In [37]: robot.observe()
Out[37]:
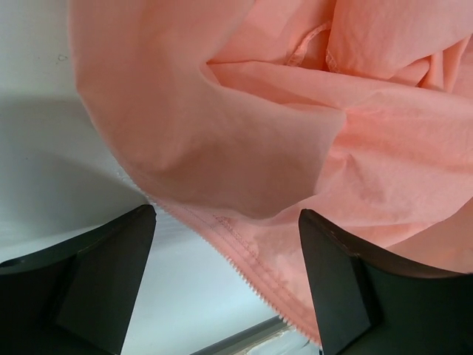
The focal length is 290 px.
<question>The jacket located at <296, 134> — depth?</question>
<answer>Somewhere near 0.108 metres.</answer>
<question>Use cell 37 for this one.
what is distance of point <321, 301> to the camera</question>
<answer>0.110 metres or so.</answer>
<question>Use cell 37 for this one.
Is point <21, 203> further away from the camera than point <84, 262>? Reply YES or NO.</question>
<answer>YES.</answer>
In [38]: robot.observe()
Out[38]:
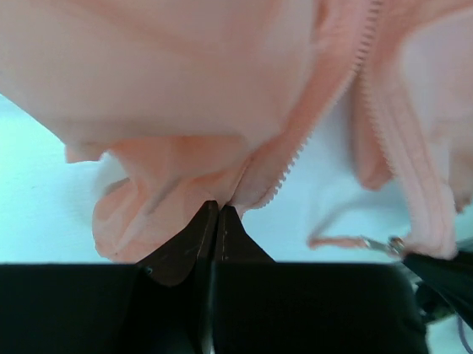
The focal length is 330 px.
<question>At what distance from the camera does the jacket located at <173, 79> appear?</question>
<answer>It's roughly 0.130 metres from the lens.</answer>
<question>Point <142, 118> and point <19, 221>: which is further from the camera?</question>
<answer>Farther: point <19, 221></answer>
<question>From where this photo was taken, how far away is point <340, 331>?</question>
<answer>Maybe 0.030 metres.</answer>
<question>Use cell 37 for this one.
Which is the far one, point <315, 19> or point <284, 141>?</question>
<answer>Point <315, 19> is further away.</answer>
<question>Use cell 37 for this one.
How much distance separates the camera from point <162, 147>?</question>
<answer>0.104 metres.</answer>
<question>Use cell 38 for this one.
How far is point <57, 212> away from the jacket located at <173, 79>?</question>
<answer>Somewhere around 0.118 metres.</answer>
